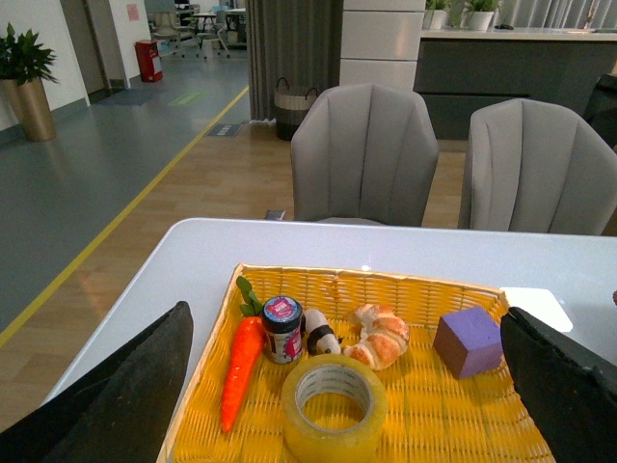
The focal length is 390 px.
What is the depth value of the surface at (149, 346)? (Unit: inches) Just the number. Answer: 3.2
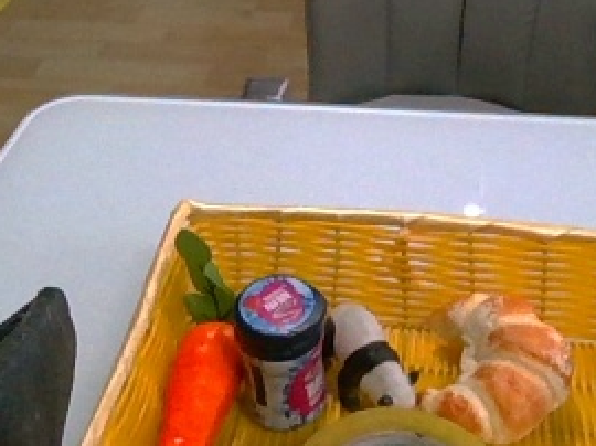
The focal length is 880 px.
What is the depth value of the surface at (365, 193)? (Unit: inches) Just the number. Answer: 28.3
